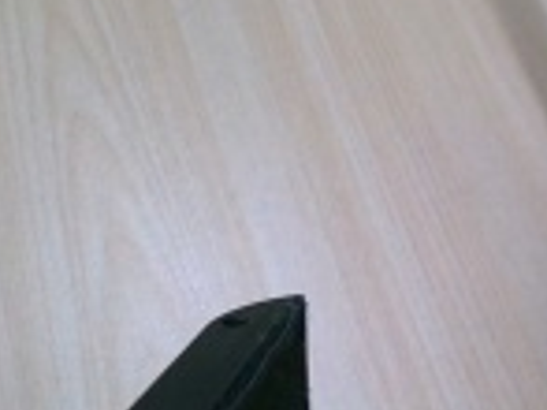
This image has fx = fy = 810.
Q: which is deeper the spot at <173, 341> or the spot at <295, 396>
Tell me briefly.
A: The spot at <173, 341>.
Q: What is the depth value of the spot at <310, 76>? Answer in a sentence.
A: I'd estimate 25 centimetres.
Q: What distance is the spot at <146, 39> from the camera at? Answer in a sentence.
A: The depth is 27 centimetres.
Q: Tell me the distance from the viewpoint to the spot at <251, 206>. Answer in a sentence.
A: Its depth is about 24 centimetres.
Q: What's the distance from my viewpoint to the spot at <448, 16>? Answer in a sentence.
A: The camera is 24 centimetres from the spot at <448, 16>.
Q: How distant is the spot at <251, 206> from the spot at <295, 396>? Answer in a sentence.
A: It's about 14 centimetres.
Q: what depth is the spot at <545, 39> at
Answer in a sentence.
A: It's 22 centimetres away.
